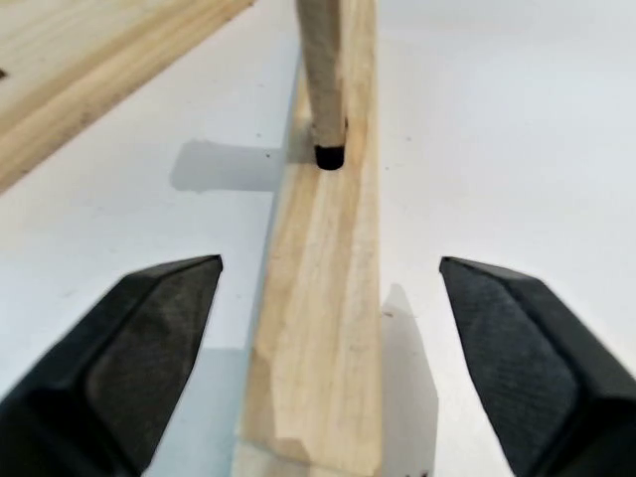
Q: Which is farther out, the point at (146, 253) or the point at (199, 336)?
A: The point at (146, 253).
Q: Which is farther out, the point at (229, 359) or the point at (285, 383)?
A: The point at (229, 359).
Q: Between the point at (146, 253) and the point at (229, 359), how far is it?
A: Approx. 5.5 cm.
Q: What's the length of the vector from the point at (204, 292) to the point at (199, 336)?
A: Approx. 1.3 cm.
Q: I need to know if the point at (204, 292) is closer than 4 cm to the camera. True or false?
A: False.
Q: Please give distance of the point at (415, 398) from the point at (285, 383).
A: Approx. 4.9 cm.
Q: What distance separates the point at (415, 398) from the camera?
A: Approx. 10.2 cm.
